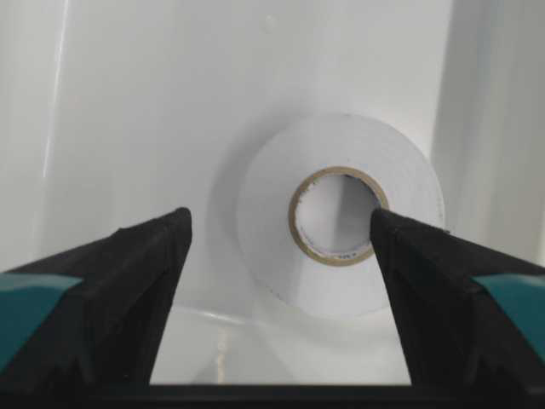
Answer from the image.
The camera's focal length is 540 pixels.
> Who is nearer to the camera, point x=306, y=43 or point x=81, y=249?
point x=81, y=249
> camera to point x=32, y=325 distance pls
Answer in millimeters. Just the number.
91
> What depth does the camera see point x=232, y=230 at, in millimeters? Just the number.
222
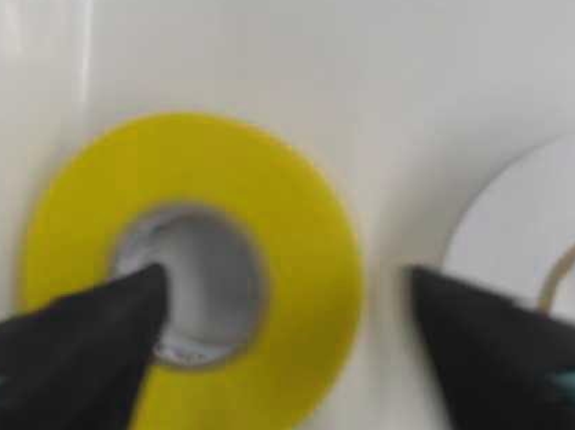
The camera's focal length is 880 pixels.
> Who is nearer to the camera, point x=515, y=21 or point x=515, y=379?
point x=515, y=379
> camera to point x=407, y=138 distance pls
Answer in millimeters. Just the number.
192
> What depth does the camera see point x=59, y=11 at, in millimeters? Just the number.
197
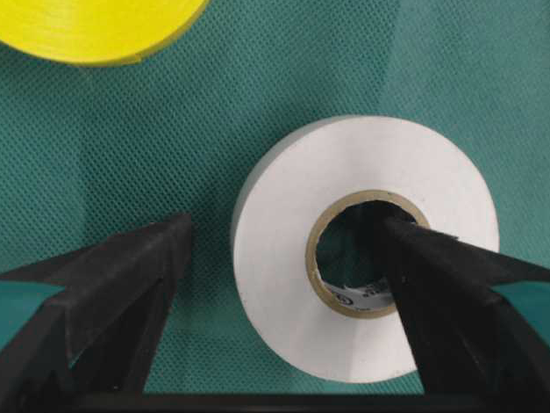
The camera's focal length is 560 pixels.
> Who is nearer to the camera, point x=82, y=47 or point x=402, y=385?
point x=82, y=47
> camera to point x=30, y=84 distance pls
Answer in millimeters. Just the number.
148
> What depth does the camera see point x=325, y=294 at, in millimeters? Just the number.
155
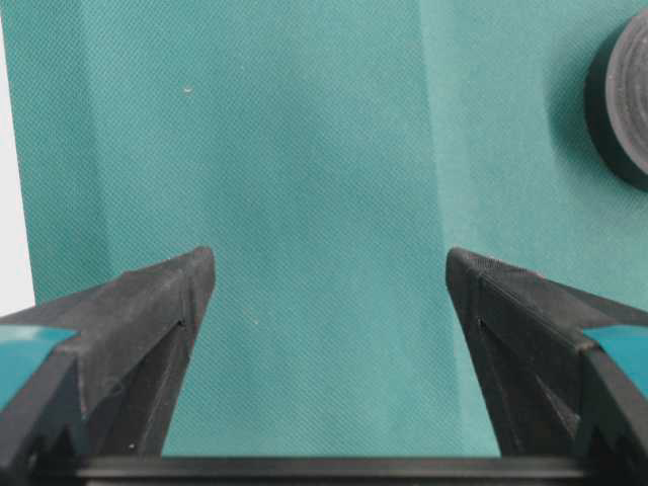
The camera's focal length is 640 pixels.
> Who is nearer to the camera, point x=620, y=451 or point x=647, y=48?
point x=620, y=451
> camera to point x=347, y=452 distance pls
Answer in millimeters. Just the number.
231
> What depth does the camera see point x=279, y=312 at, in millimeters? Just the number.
231
